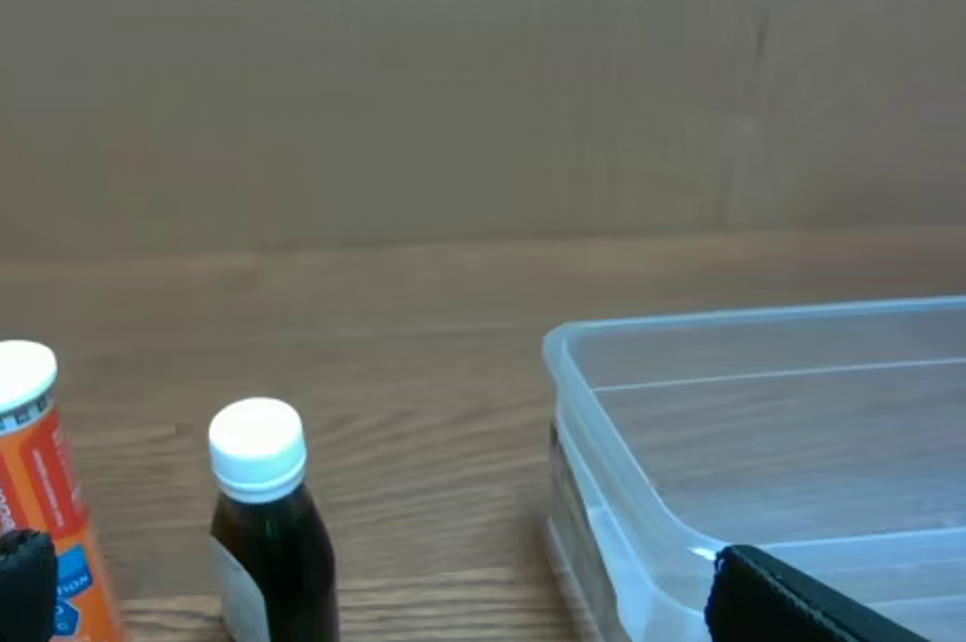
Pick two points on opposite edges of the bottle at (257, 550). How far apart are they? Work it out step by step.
Real size ≈ 3.9 cm
Edges: (216, 557), (329, 539)
Size in pixels = sqrt((329 - 216)^2 + (557 - 539)^2) = 114 px
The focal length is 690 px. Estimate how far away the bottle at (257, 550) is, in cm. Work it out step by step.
Distance = focal length * real size / size in pixels = 690 * 3.9 / 114 = 23.6 cm
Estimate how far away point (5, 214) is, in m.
0.576
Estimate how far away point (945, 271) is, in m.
0.561
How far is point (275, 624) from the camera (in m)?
0.231
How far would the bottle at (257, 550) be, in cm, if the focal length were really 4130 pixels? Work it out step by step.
Distance = focal length * real size / size in pixels = 4130 * 3.9 / 114 = 141.3 cm
